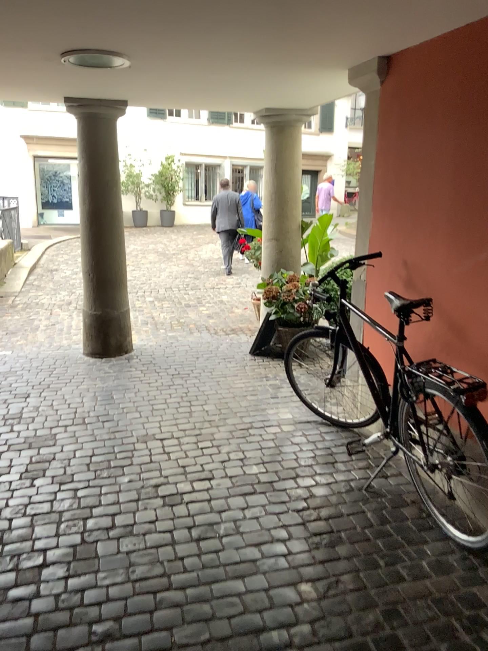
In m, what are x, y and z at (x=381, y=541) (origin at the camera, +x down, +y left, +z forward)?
(0.94, -0.58, 2.27)

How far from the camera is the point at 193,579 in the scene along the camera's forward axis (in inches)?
80.1

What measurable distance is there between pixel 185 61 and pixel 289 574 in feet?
8.51

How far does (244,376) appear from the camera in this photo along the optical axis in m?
4.37

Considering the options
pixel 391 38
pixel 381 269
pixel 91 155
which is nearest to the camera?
pixel 391 38

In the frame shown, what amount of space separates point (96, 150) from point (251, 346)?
7.01ft

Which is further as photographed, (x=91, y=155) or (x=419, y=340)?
(x=91, y=155)

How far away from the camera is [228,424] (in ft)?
11.3

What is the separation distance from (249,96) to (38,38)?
1.76 m

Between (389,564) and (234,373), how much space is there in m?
2.45

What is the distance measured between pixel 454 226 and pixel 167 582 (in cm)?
194

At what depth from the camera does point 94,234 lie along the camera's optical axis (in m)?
4.66

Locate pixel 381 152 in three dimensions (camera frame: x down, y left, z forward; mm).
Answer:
(-940, -785, 3062)

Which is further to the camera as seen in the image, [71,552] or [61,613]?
[71,552]

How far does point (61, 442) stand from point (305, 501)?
1495 mm

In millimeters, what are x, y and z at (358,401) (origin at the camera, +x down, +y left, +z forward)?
(551, -762, 3564)

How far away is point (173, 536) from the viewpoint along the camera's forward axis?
229 cm

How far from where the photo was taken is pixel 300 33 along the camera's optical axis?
8.09ft

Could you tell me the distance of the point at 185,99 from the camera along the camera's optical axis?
400 centimetres

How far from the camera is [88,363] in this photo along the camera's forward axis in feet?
15.1

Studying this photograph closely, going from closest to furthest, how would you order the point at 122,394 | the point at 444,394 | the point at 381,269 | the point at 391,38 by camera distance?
1. the point at 444,394
2. the point at 391,38
3. the point at 381,269
4. the point at 122,394

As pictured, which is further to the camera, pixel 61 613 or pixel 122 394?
pixel 122 394

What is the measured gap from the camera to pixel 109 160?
4531 mm
